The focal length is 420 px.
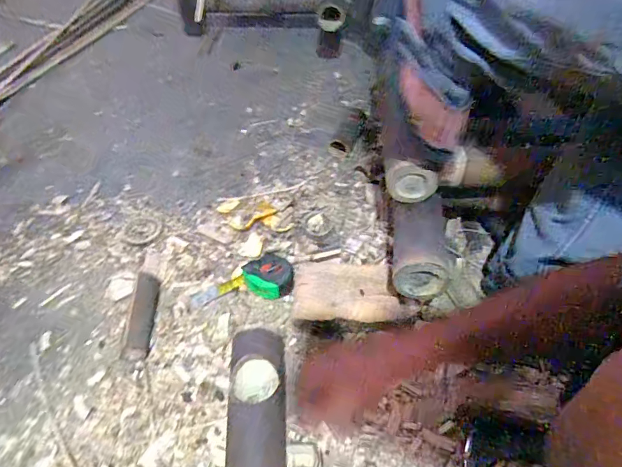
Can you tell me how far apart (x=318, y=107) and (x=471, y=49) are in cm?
59.3

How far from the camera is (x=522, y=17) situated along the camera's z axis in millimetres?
432

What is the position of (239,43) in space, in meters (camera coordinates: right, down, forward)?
(-0.210, -0.556, 1.233)

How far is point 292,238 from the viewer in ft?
2.59

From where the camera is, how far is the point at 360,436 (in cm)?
58.1

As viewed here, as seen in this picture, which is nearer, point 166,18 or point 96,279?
point 96,279

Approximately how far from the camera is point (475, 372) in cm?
61.1

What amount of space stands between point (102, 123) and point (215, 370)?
72.7cm

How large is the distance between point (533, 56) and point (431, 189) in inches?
9.58

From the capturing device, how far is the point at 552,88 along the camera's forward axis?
1.619 feet

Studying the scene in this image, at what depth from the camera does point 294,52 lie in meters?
1.20

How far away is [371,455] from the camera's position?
22.41 inches

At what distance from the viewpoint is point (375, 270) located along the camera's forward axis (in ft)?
2.31

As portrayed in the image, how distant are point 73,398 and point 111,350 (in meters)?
0.08

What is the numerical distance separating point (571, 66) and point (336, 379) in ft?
1.58

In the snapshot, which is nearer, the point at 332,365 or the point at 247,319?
the point at 332,365

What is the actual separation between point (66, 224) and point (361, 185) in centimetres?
59.6

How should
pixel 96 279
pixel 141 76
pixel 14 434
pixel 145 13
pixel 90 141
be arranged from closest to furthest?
pixel 14 434, pixel 96 279, pixel 90 141, pixel 141 76, pixel 145 13

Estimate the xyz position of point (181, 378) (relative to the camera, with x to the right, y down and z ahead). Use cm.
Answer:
(-19.3, 21.5, 62.3)

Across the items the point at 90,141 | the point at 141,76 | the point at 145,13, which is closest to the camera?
the point at 90,141

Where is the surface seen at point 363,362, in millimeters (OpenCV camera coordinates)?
(77, 191, 630)

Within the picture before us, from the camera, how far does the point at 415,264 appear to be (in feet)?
1.94

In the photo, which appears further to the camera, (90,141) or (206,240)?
(90,141)
